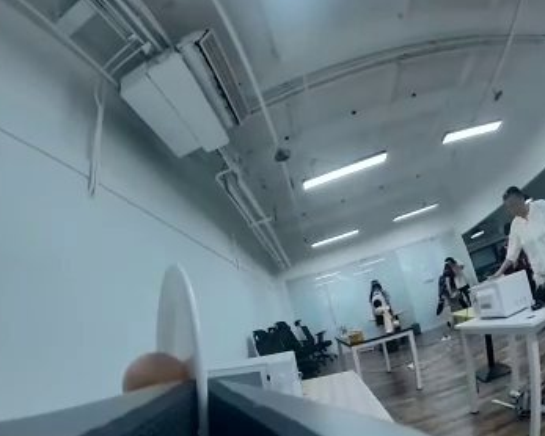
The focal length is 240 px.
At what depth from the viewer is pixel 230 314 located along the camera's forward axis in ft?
8.102

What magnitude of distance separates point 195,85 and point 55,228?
1.410 meters

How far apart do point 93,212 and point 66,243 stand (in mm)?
294

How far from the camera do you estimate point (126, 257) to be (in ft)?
3.875

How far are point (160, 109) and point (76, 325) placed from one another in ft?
5.412

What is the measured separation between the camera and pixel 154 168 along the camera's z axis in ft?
6.503

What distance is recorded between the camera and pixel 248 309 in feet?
10.546

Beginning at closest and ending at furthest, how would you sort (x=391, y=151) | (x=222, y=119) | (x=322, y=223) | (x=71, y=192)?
1. (x=71, y=192)
2. (x=222, y=119)
3. (x=391, y=151)
4. (x=322, y=223)

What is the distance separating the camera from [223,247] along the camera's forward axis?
3133 mm

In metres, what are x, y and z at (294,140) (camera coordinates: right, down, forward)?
(0.353, -1.173, 3.721)

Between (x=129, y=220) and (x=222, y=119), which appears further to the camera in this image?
(x=222, y=119)

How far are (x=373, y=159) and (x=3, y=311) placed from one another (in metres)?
3.684

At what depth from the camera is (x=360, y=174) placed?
205.21 inches

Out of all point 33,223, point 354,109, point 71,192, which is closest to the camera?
point 33,223

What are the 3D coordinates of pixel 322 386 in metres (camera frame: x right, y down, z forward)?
(0.341, 0.932, 1.176)

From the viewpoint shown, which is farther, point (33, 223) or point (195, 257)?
point (195, 257)

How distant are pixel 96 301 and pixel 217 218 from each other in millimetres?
2471

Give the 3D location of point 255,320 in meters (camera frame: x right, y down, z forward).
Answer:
(-0.209, 1.528, 3.354)

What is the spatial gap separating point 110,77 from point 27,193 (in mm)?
1240

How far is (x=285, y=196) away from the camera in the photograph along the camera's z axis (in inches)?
205.40

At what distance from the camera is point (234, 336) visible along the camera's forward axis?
2.370 meters

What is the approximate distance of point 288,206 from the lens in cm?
565.4

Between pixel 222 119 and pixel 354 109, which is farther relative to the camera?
pixel 354 109
